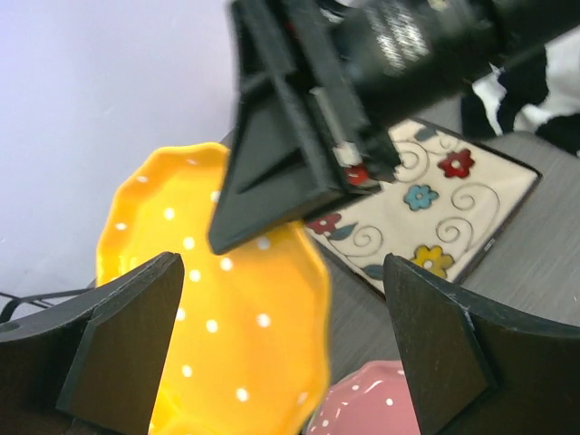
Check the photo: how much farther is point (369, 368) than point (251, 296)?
13.7 cm.
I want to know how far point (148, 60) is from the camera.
54.9 cm.
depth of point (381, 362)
32.5 cm.
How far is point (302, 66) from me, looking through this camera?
15.0 cm.
